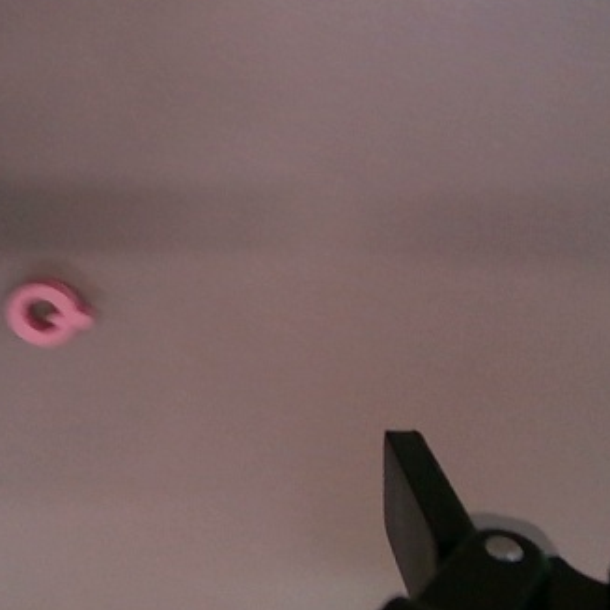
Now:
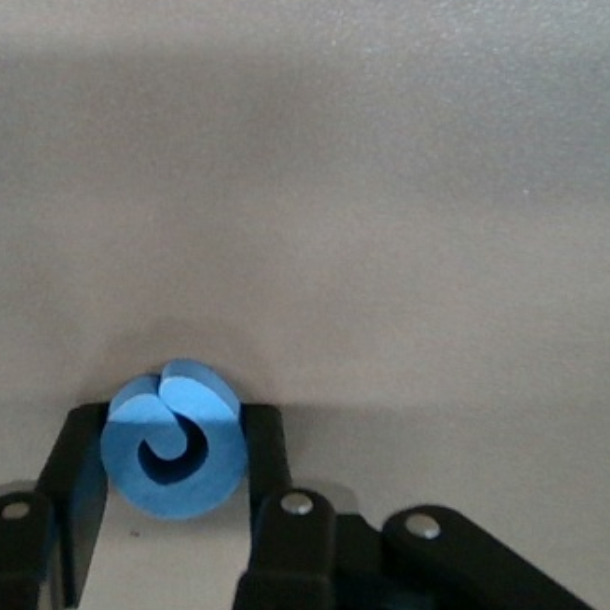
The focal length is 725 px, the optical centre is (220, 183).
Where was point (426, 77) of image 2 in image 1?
[36, 6]
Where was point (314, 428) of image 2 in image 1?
[5, 178]
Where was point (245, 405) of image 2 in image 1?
out of view
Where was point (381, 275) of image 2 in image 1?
[27, 102]
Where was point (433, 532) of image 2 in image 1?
on the gripper
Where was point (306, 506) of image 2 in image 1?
on the gripper
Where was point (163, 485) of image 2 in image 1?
out of view
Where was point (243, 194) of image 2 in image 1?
out of view
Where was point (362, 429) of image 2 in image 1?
[28, 179]
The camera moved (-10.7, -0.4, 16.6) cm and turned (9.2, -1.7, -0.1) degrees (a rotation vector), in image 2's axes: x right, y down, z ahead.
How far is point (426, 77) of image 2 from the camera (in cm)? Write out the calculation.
In image 1: (36, 6)
Lens distortion: small
Without the rotation = (36, 6) rotated by (-9.2, 1.7, 0.1) degrees = (63, 126)
Disparity in x = 63 - 426 = -363 px
Pixels from centre = 63 - 220 = -157 px
Depth = (focal length * move right - pixels from centre * move ahead) / disparity = (725 * (-10.7) - (-157) * 16.6) / (-363) = (-7757.5 - (-2606.2)) / (-363) = -5151.3 / (-363) = 14.2 cm
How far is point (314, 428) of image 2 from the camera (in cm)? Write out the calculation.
In image 1: (5, 178)
Lens distortion: small
Without the rotation = (5, 178) rotated by (-9.2, 1.7, 0.1) degrees = (26, 294)
Disparity in x = 26 - 314 = -288 px
Pixels from centre = 26 - 220 = -194 px
Depth = (focal length * move right - pixels from centre * move ahead) / disparity = (725 * (-10.7) - (-194) * 16.6) / (-288) = (-7757.5 - (-3220.4)) / (-288) = -4537.1 / (-288) = 15.8 cm
